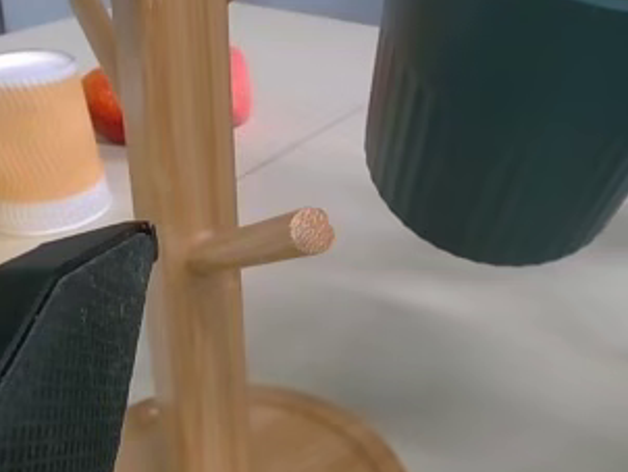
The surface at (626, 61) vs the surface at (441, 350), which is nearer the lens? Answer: Of the surface at (626, 61) and the surface at (441, 350), nearest the camera position is the surface at (626, 61).
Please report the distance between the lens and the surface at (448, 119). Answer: From the viewpoint of this photo, the surface at (448, 119) is 7.4 inches away.
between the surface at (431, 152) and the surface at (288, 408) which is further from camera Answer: Between the surface at (431, 152) and the surface at (288, 408), the one lying at greater depth is the surface at (288, 408).
